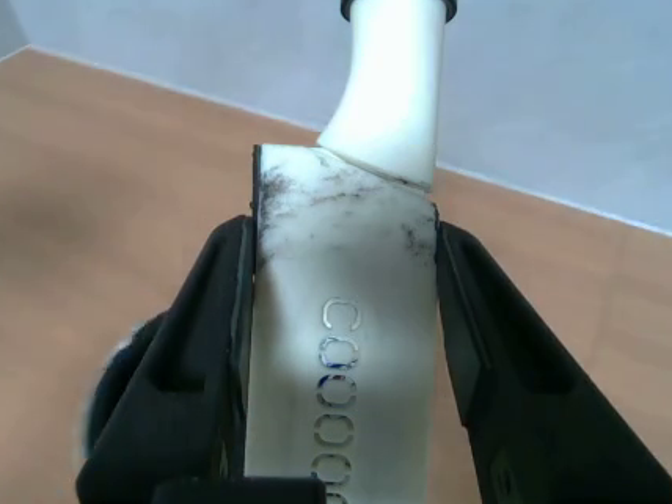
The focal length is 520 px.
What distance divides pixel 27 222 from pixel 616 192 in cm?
73.8

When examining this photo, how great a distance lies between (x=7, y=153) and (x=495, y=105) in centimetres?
74.5

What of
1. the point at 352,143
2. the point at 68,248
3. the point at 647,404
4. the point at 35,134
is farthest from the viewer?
the point at 35,134

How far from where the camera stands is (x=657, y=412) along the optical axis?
48.0 centimetres

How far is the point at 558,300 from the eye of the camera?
0.568 m

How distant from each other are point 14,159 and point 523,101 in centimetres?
74.7

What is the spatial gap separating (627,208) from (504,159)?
14.4cm

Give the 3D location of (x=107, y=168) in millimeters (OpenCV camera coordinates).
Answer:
(-348, -126, 756)

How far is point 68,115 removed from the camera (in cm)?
86.9

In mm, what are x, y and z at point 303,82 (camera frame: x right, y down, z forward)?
(-46, -237, 712)

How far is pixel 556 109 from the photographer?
1.847 feet

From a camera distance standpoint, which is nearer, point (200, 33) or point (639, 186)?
point (639, 186)

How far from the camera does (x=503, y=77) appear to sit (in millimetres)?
570

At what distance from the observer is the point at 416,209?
12.4 centimetres

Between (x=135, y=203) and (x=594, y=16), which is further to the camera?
(x=135, y=203)

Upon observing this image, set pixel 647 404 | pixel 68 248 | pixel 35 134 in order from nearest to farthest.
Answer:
1. pixel 647 404
2. pixel 68 248
3. pixel 35 134

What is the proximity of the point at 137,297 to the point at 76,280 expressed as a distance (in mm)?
86

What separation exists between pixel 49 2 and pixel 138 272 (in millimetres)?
630

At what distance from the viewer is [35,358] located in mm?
510

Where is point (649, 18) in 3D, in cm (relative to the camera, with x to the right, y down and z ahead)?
(27.9, -20.9, 47.1)

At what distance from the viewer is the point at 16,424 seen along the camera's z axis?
457 mm

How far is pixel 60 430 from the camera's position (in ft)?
1.490

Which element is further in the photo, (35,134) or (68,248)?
(35,134)
